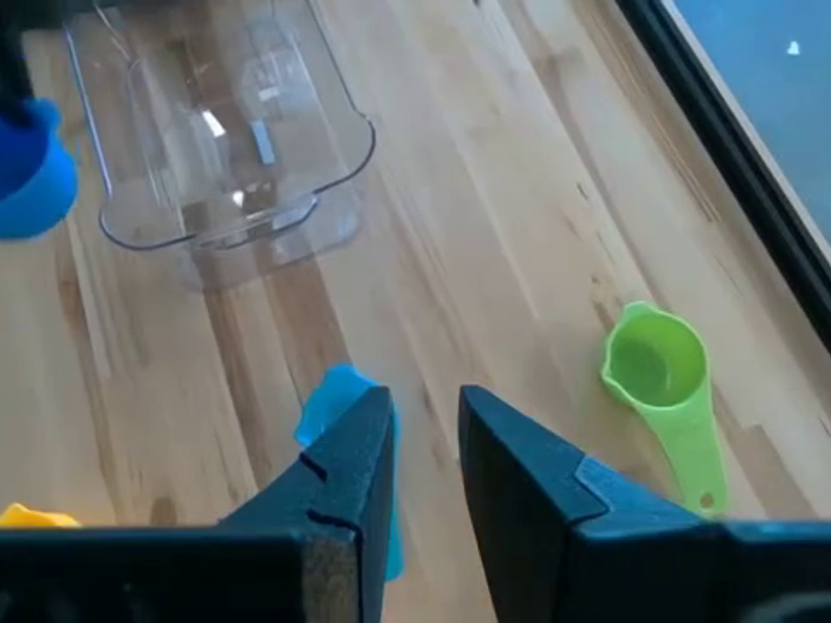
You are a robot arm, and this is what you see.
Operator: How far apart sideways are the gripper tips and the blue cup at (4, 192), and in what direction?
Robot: left 22.0 cm
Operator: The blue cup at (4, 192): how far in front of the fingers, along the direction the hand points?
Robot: approximately 21.8 cm
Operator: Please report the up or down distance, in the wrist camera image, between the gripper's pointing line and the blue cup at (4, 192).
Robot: up 1.0 cm
